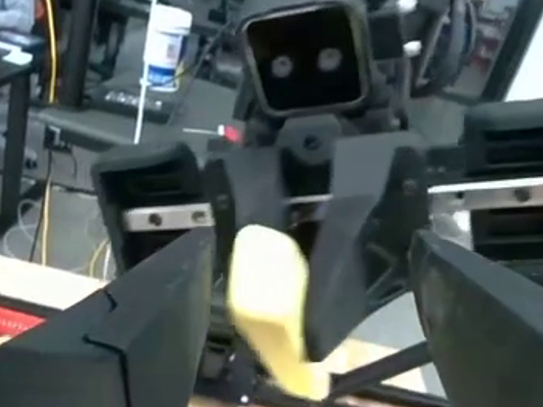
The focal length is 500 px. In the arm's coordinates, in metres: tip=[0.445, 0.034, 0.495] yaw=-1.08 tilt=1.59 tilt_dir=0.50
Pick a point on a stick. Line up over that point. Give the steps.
Stick: at (268, 305)
Spot straight below the gripper: (286, 320)
Gap right in the image: about -0.005 m
Gap up in the image: about 0.001 m
Image right, in the arm's axes = (cos(yaw), sin(yaw)) = (cos(-1.08), sin(-1.08)) = (0.471, -0.882)
Image up, in the arm's axes = (-sin(yaw), cos(yaw)) = (0.882, 0.471)
Move = gap right * image right + gap up * image up = -0.005 * (0.471, -0.882) + 0.001 * (0.882, 0.471) = (-0.001, 0.005) m
Target = tip + move = (0.445, 0.034) + (-0.001, 0.005) = (0.444, 0.039) m
Distance to move = sqrt((-0.001)^2 + 0.005^2) = 0.005 m
Already lined up (within 0.02 m)? 0.005 < 0.02, so yes
